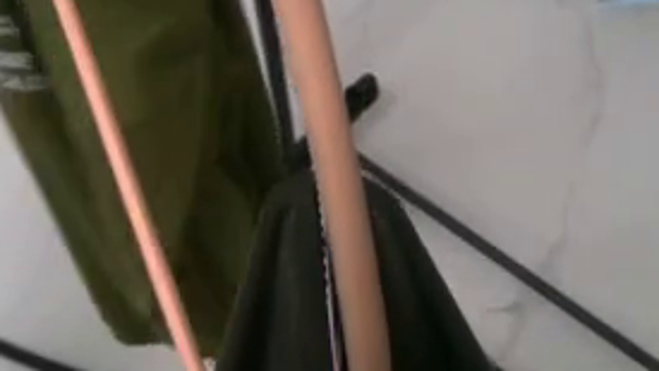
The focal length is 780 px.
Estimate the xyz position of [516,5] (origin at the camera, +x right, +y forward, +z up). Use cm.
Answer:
(31.4, 137.2, 30.6)

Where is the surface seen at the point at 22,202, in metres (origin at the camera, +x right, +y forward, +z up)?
(-0.497, 1.217, -0.026)

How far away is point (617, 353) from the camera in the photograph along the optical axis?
42.71 inches

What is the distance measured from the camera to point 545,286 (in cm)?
112.7

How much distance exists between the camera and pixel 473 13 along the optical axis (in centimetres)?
136.7

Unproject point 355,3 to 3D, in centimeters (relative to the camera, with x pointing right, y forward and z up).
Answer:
(4.2, 138.6, 31.9)

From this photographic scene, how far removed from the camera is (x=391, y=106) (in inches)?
50.54

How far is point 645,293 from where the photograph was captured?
1.127 metres

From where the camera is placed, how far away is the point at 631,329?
110.2cm

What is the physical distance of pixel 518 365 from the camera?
1081 mm

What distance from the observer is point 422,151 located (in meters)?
1.243

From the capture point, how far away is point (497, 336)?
3.605 feet
